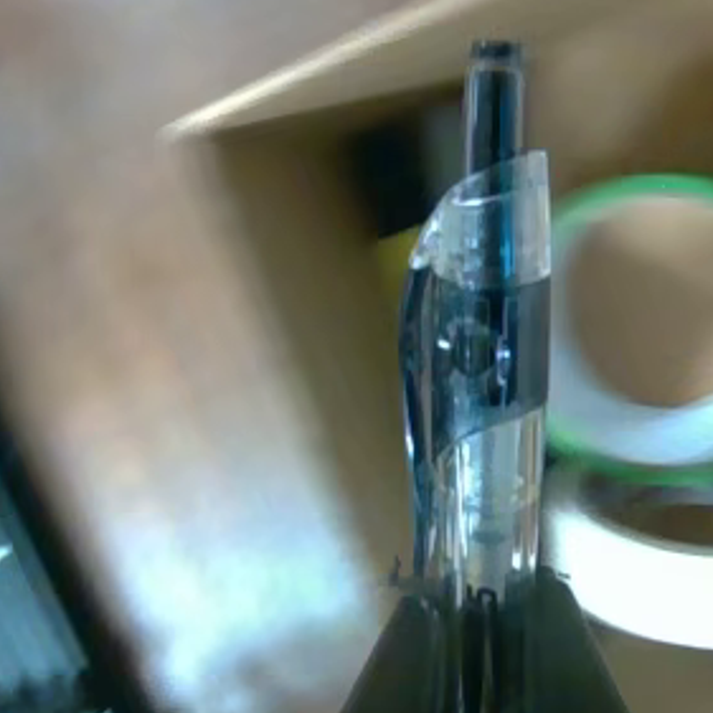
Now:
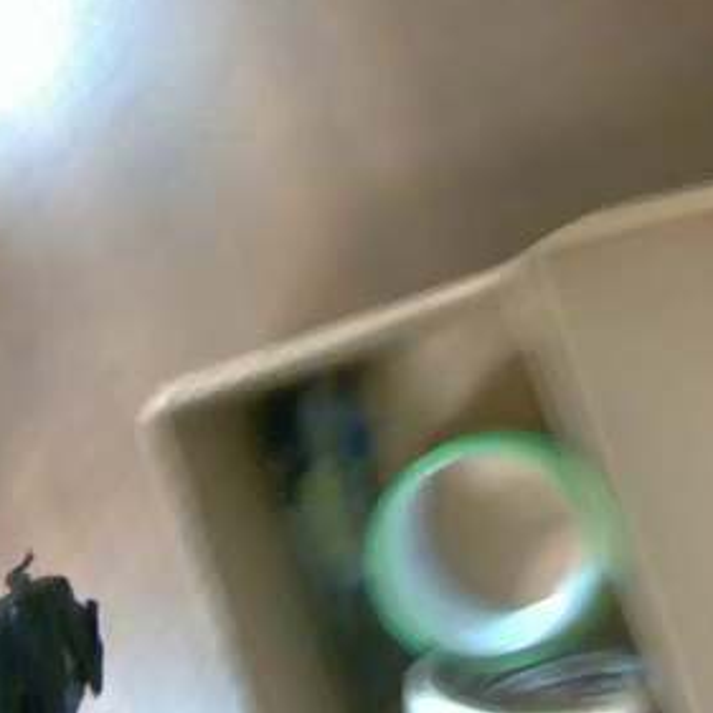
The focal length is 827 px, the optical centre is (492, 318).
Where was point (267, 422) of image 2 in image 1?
[362, 169]
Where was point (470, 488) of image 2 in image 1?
[631, 251]
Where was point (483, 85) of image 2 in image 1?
out of view
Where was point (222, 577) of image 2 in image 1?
[299, 360]
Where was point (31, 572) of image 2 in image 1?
[115, 355]
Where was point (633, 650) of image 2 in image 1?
out of view
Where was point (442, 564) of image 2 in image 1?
[592, 350]
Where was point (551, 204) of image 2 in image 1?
out of view
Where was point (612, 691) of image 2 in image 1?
out of view
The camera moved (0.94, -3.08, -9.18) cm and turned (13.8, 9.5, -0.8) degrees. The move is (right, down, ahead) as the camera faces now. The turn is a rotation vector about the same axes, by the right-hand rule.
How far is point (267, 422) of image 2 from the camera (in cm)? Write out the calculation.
Same point in image 1: (362, 169)
Lens distortion: small
Without the rotation = (362, 169) rotated by (-13.8, -9.5, 0.8) degrees = (220, 366)
Shift in y = 366 - 422 = -56 px
Pixels from centre = 366 - 318 = 48 px
Depth = (focal length * move down - pixels from centre * move ahead) / shift = (827 * (-3.08) - 48 * (-9.18)) / (-56) = (-2547.16 - (-440.64)) / (-56) = -2106.52 / (-56) = 37.6 cm
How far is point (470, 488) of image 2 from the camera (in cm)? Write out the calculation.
Same point in image 1: (631, 251)
Lens distortion: small
Without the rotation = (631, 251) rotated by (-13.8, -9.5, 0.8) degrees = (492, 452)
Shift in y = 452 - 488 = -36 px
Pixels from centre = 452 - 318 = 134 px
Depth = (focal length * move down - pixels from centre * move ahead) / shift = (827 * (-3.08) - 134 * (-9.18)) / (-36) = (-2547.16 - (-1230.12)) / (-36) = -1317.04 / (-36) = 36.6 cm
